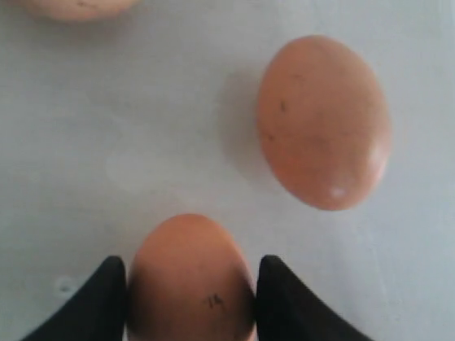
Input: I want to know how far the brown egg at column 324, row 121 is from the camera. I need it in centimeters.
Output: 11.8
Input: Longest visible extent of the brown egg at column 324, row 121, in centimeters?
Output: 5.6
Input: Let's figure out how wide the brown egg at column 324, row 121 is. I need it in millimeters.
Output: 39
